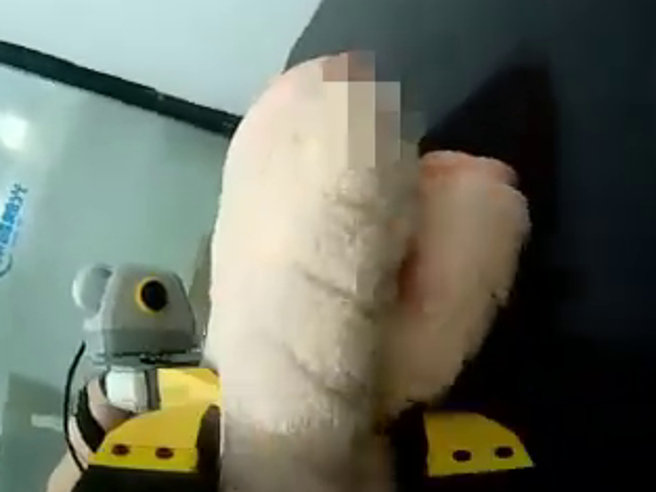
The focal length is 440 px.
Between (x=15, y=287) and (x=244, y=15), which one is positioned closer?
(x=244, y=15)

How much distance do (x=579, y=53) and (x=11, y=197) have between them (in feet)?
3.718

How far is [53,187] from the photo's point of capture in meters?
0.918

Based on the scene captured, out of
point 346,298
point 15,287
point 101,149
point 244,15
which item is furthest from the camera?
point 101,149

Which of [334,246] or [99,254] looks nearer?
[334,246]

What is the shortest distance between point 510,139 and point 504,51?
0.124 feet

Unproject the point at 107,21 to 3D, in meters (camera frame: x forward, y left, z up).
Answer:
(0.777, 0.476, 0.472)

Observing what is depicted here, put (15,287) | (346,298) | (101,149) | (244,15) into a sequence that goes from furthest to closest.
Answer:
(101,149)
(15,287)
(244,15)
(346,298)

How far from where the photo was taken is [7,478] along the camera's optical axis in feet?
2.444

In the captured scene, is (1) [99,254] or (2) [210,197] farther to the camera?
(2) [210,197]

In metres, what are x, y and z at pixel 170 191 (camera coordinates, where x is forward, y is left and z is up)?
(1.047, 0.391, 0.131)

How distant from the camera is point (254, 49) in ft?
2.681

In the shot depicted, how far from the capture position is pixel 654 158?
75 millimetres

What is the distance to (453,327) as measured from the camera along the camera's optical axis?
0.093m

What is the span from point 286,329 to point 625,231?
7.6cm

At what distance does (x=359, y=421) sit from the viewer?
0.273 ft

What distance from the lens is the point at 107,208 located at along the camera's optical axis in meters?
0.972

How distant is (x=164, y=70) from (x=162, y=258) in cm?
45.2

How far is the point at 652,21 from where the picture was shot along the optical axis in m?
0.076

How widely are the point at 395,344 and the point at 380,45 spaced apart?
25.1 cm

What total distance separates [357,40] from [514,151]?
0.883 feet

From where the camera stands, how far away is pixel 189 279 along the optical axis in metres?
1.037

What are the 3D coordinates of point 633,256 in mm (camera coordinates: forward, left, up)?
(78, -65, -4)
